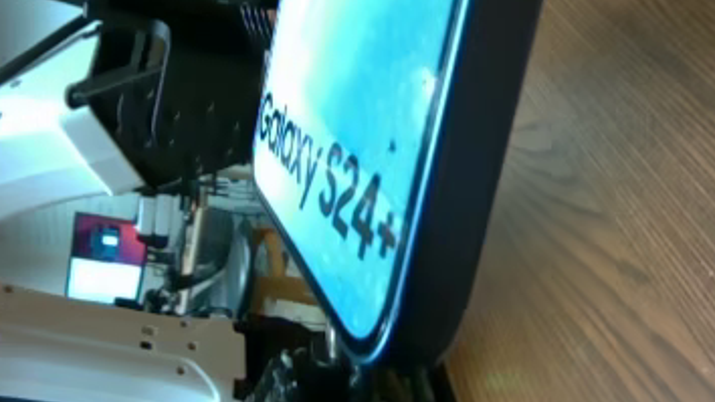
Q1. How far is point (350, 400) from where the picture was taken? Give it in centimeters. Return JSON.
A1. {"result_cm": 7.9}

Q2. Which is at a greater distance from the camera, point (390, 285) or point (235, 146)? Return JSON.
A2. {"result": "point (235, 146)"}

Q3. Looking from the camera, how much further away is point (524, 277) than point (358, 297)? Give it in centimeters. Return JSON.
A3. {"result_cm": 36.6}

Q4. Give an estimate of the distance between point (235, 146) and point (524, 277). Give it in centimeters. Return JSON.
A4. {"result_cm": 24.0}

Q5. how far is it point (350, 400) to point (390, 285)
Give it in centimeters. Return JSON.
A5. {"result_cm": 2.5}

